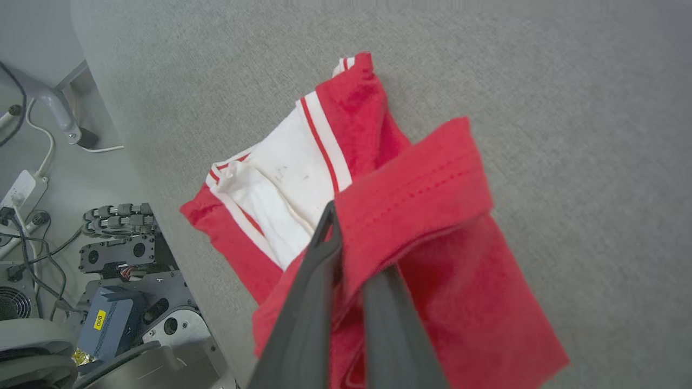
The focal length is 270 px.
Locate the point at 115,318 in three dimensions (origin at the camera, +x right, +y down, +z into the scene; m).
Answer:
(-0.392, 0.219, 0.437)

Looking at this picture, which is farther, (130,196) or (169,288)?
(130,196)

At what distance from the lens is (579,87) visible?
196 mm

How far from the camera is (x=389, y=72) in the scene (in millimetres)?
220

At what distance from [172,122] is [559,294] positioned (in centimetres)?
35.2

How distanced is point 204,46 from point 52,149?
91.1cm

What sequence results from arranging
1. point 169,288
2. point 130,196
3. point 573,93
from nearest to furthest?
point 573,93 → point 169,288 → point 130,196

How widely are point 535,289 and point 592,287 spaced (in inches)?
1.40

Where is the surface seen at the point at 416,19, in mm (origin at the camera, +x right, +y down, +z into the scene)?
(63, -150, 230)

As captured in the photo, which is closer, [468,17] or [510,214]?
[510,214]

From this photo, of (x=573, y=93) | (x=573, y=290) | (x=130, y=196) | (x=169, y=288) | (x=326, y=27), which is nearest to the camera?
(x=573, y=290)

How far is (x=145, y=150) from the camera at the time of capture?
0.268m

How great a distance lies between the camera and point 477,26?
0.220 m

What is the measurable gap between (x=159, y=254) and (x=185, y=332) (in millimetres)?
143

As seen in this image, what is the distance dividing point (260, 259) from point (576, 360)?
0.721 feet

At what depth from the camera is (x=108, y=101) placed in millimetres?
300

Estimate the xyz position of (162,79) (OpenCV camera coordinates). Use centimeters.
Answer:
(-19.2, -11.8, 27.6)

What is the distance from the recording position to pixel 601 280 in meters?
0.162

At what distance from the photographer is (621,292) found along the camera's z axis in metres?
0.159

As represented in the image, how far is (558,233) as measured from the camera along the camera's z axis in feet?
0.566

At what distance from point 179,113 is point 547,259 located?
33.5 cm

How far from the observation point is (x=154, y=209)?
256 mm

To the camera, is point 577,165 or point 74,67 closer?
point 577,165
